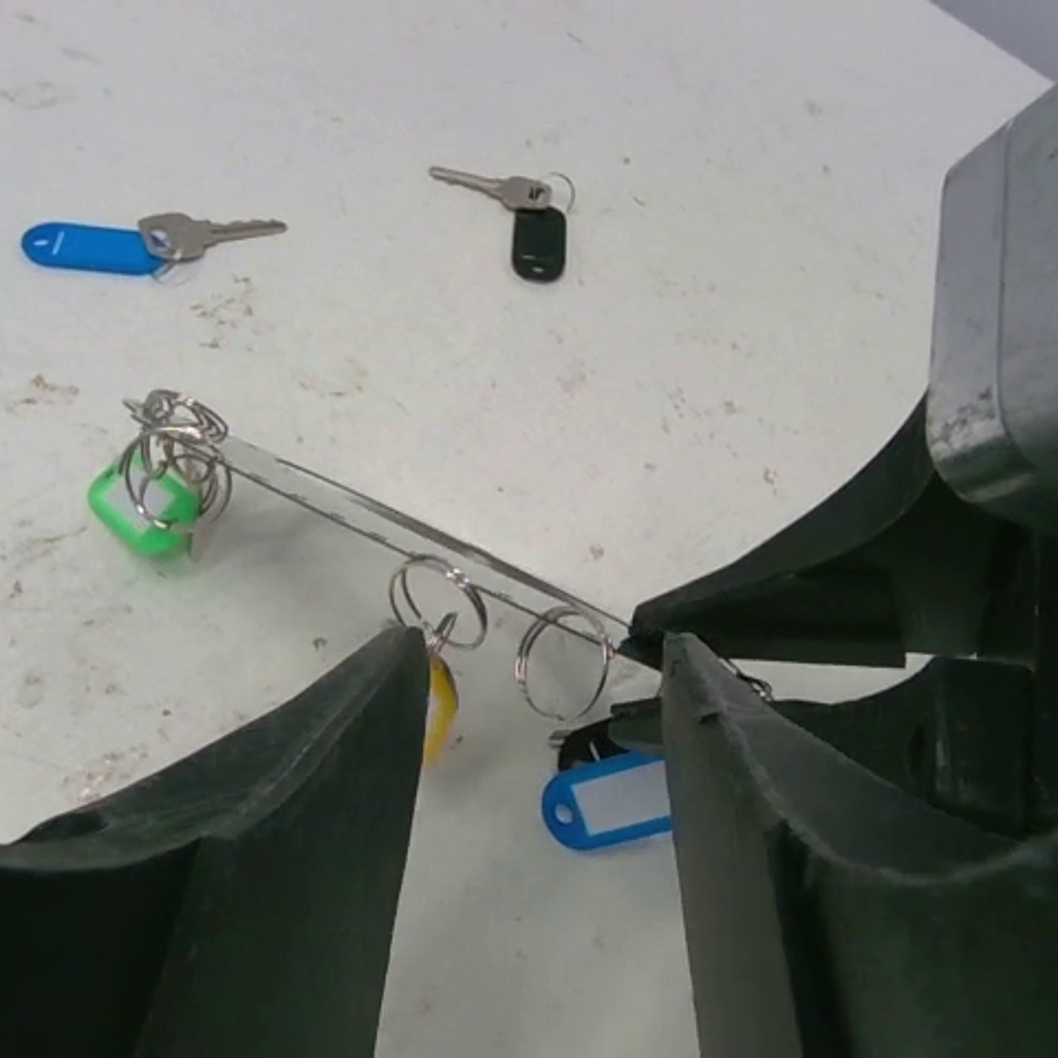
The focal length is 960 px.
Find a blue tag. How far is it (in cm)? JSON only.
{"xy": [82, 247], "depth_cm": 34.1}
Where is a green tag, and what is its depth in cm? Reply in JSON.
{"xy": [155, 541], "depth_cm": 28.4}
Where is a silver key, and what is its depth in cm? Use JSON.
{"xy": [179, 236], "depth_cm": 35.4}
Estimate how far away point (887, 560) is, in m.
0.168
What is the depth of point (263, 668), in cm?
27.1
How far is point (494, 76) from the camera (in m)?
0.458
